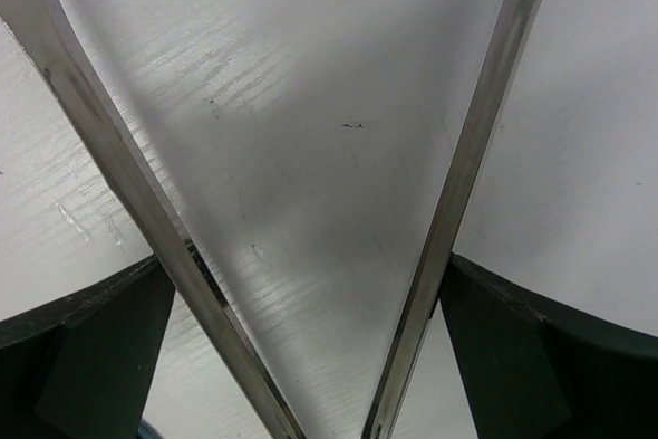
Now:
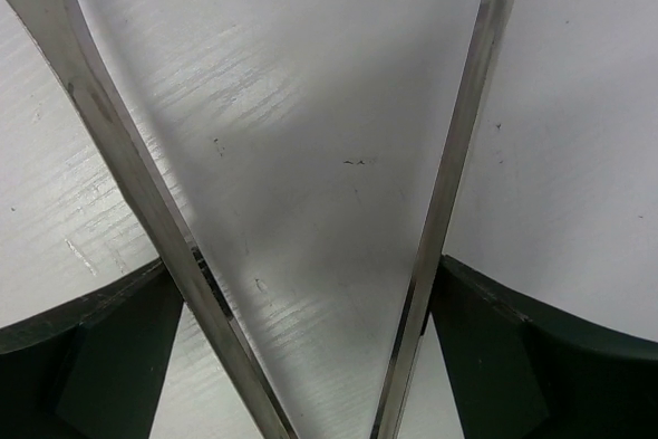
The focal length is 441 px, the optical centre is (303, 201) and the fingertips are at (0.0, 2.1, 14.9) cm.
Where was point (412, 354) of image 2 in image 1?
[418, 335]
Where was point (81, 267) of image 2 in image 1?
[74, 233]
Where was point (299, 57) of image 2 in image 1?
[294, 28]
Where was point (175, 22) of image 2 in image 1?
out of view
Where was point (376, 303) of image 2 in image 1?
[379, 278]
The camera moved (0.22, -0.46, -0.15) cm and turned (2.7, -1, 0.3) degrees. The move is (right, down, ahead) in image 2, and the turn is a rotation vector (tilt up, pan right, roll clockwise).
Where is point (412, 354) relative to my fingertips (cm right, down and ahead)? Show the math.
Same point in image 1: (418, 335)
Lens distortion: too large to triangulate
Estimated depth: about 16.2 cm
Right of the camera = (x - centre x) * depth / focal length = (412 - 303) * 16.2 / 441 = 4.0 cm
Down from the camera = (y - centre y) * depth / focal length = (354 - 201) * 16.2 / 441 = 5.6 cm
From the fingertips = (right, down, depth) - fingertips = (4.0, 5.6, 16.2) - (0.0, 2.1, 14.9) = (4.0, 3.5, 1.3) cm
Between the fingers? no
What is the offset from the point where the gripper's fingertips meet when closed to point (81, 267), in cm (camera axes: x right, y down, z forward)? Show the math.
Same point in image 1: (74, 233)
Lens distortion: small
Without the rotation = (74, 233) rotated by (-2.7, 1, -0.3) degrees = (83, 255)
Parallax in y = 255 - 267 = -12 px
Pixels from centre = 255 - 201 = 54 px
Depth = (focal length * move down - pixels from centre * move ahead) / parallax = (441 * (-0.46) - 54 * (-0.15)) / (-12) = (-202.86 - (-8.1)) / (-12) = -194.76 / (-12) = 16.2 cm
Right of the camera = (x - centre x) * depth / focal length = (81 - 303) * 16.2 / 441 = -8.2 cm
Down from the camera = (y - centre y) * depth / focal length = (267 - 201) * 16.2 / 441 = 2.4 cm
From the fingertips = (right, down, depth) - fingertips = (-8.2, 2.4, 16.2) - (0.0, 2.1, 14.9) = (-8.2, 0.3, 1.3) cm
Between the fingers? no
